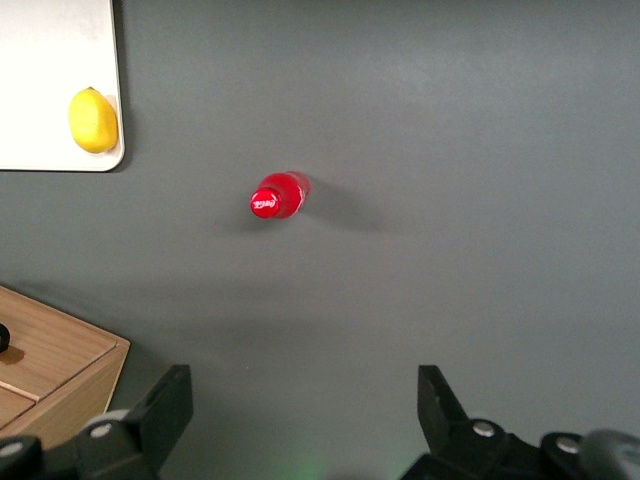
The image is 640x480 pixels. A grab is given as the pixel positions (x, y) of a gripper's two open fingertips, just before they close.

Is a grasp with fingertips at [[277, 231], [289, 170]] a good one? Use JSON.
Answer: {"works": true}

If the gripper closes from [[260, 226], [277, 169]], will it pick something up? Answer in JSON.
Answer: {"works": true}

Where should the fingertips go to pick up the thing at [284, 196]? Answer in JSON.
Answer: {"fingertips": [[262, 174], [289, 223]]}

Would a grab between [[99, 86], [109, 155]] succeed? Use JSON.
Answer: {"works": true}

